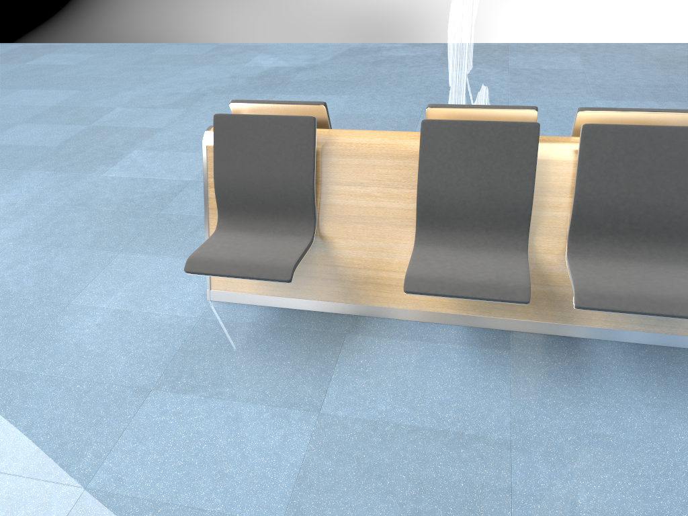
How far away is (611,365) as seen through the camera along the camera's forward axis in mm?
2507

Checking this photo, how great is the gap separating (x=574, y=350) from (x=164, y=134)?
3.86 m

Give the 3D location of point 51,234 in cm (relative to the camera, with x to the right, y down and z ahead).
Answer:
(-183, -14, 372)

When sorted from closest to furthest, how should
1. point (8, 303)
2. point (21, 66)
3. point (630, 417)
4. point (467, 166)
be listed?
point (630, 417), point (467, 166), point (8, 303), point (21, 66)

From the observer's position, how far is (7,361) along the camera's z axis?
2.74m

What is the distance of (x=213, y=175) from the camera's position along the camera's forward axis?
2.90m

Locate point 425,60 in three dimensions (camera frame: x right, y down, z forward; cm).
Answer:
(91, -219, 663)

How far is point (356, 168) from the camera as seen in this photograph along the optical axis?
8.95ft

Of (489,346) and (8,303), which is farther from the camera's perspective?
(8,303)

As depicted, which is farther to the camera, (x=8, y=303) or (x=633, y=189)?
(x=8, y=303)

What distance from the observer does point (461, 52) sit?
3.44 meters

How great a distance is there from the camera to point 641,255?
2482 millimetres

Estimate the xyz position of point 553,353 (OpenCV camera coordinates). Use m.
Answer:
(0.91, 0.42, 2.59)

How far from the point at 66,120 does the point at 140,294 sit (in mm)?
3229

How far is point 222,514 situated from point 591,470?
1.29m

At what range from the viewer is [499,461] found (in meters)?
2.14

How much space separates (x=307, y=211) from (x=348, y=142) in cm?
37

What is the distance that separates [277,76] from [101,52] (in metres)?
2.93

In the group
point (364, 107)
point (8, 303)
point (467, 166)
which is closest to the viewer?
point (467, 166)

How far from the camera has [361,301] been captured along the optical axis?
9.40ft

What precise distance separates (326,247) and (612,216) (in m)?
1.26

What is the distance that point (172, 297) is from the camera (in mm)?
3093
